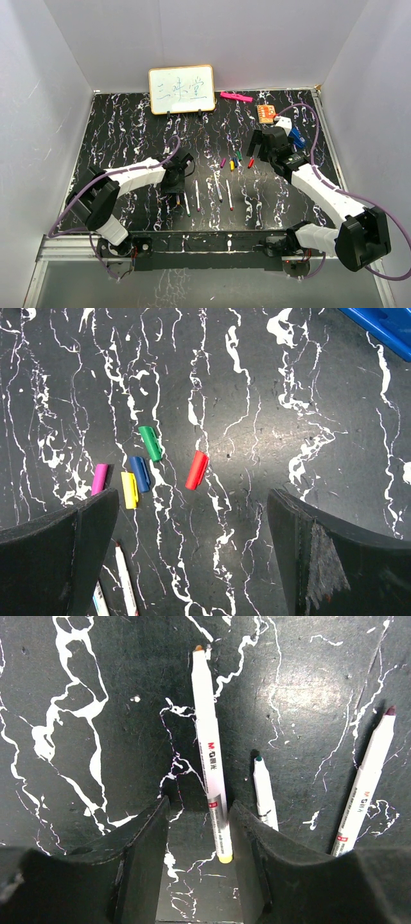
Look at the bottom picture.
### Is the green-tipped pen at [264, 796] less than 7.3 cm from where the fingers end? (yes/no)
Yes.

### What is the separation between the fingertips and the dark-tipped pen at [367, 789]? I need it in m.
I'd put it at 0.090 m.

